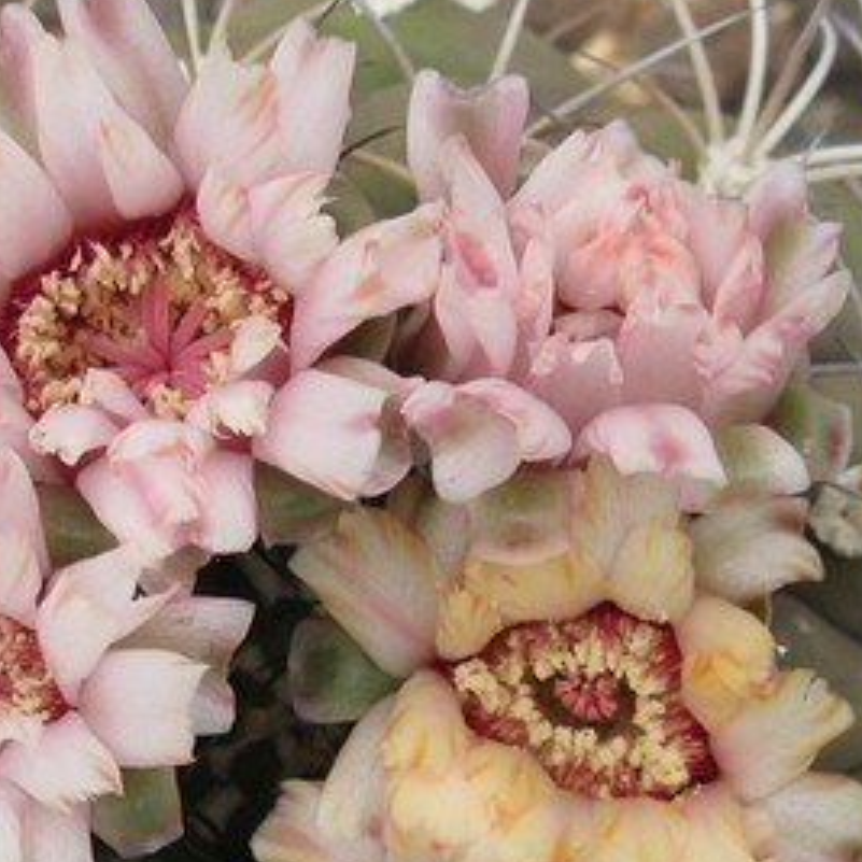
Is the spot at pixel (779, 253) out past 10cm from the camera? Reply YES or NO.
YES

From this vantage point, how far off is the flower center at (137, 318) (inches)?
10.9

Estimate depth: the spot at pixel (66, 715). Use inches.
10.3

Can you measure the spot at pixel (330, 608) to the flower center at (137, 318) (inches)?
1.0

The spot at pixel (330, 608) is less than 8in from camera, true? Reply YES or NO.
NO

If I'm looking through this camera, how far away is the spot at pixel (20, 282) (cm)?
27.6

